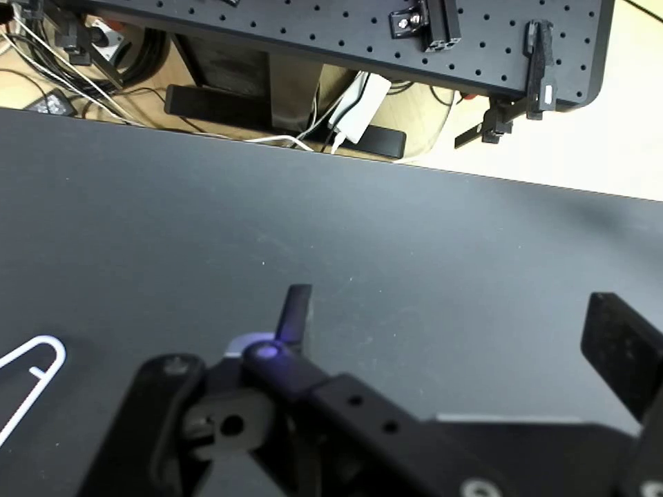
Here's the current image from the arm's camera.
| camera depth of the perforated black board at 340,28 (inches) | 20.6 |
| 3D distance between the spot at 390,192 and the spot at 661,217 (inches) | 13.5 |
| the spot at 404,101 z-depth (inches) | 54.7 |
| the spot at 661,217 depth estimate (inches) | 23.9 |
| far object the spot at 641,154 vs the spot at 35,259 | spot at 641,154 |
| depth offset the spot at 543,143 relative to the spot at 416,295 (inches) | 34.2 |
